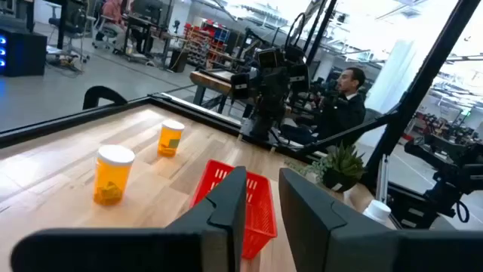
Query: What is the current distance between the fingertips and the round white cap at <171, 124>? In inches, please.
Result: 16.4 inches
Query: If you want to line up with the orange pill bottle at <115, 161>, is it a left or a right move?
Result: left
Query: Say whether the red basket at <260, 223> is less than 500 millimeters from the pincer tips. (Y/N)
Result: Y
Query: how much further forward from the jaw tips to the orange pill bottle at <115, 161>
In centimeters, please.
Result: 18.1 centimeters
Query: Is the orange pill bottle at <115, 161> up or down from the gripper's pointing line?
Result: down
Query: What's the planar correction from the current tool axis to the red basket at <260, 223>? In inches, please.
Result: right: 0.6 inches / down: 7.4 inches
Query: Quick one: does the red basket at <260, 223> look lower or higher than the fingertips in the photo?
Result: lower
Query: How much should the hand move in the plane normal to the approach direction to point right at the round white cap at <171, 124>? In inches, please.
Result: left: 6.1 inches / down: 3.4 inches
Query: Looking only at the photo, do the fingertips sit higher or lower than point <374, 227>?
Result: higher
